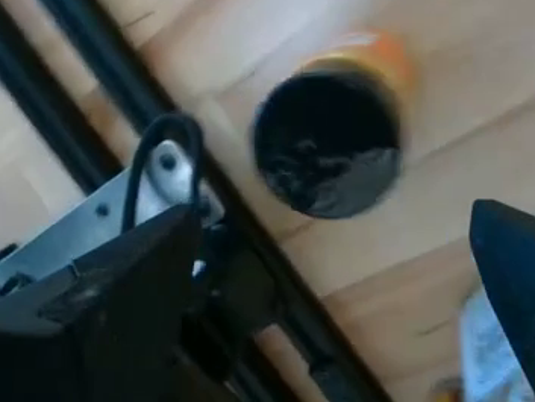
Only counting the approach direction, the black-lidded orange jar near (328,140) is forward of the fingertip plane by 1.5 in.
